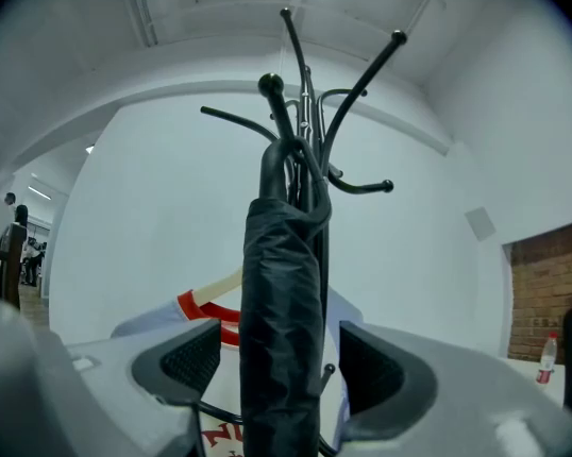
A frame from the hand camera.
Is the gap between the camera and the spot at (x=207, y=169) smaller than 120cm? Return a boolean.
true
the spot at (x=345, y=217) further than 30cm from cam
Return a boolean.
true
depth from camera for the spot at (x=232, y=181)
Roughly is fine.
Its depth is about 55cm.
closer to camera: the spot at (x=380, y=140) or the spot at (x=143, y=179)?
The spot at (x=143, y=179), it seems.
Camera distance of the spot at (x=194, y=106)? Roughly is fine.
Close to 68cm.
